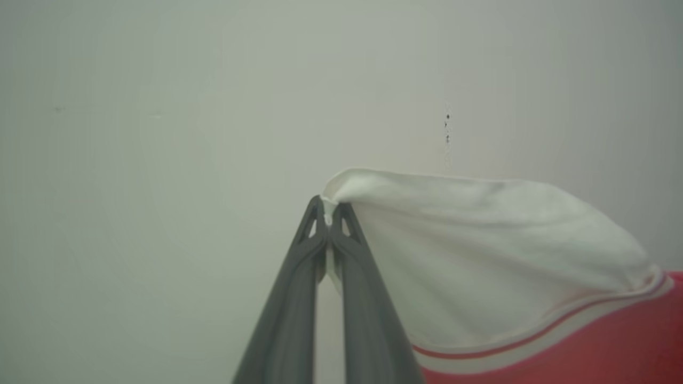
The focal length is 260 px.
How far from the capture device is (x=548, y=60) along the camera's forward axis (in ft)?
1.218

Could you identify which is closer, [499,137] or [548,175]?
[548,175]

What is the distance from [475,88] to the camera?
0.394 metres

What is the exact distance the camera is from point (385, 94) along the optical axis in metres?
0.412

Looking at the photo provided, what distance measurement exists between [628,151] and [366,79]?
16.36 inches

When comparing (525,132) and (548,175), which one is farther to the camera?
(525,132)

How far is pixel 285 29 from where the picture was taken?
0.396m

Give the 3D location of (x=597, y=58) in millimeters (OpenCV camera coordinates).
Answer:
(393, -190, 378)

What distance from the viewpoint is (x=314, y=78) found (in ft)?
1.317

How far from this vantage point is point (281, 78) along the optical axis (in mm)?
397

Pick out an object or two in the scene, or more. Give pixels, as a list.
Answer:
- garment (480, 255)

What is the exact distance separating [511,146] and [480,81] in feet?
0.366

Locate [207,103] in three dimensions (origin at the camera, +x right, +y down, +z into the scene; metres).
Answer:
(-0.198, -0.121, 0.393)

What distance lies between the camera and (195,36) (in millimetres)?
382

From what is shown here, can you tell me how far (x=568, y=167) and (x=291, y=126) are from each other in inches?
15.63

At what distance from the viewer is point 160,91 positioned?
1.256 ft

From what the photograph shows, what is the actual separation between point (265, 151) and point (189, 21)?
22.1cm
